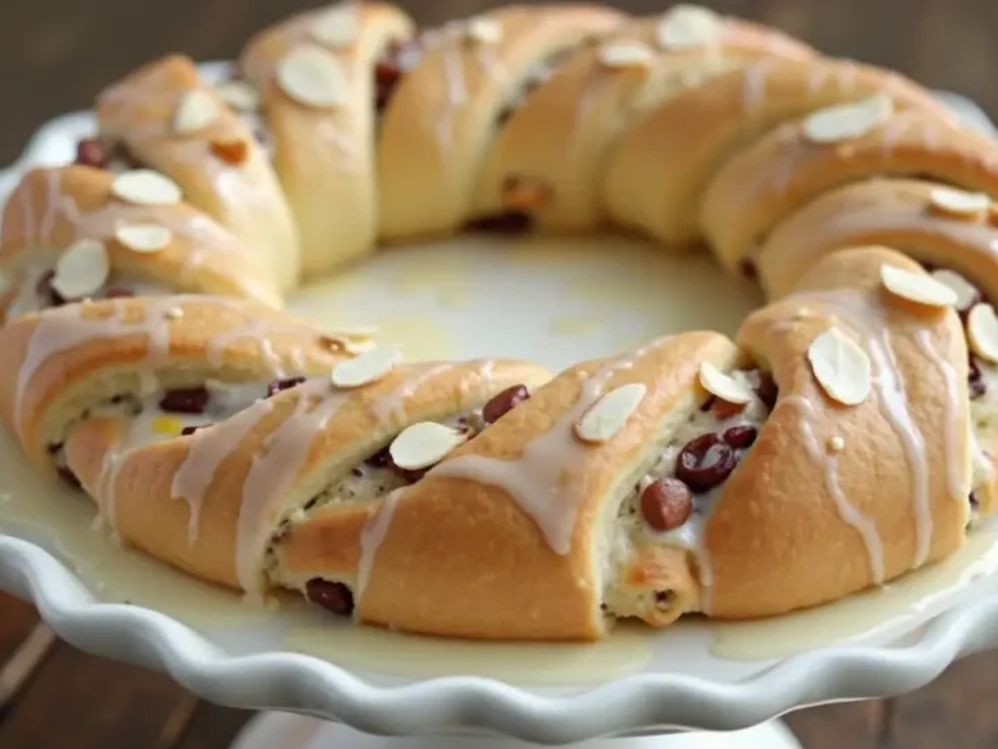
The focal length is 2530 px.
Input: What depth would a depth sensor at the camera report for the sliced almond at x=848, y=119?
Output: That's 57.6 centimetres.
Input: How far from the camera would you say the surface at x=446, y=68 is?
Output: Around 61.6 centimetres.
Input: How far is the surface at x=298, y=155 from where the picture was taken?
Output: Maybe 59.5 centimetres.
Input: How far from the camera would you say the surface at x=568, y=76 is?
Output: Approximately 61.2 centimetres.
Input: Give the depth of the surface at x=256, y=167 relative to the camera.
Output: It's about 58.2 centimetres away.
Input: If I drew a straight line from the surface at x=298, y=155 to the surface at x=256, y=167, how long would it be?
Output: They're about 1.7 centimetres apart.
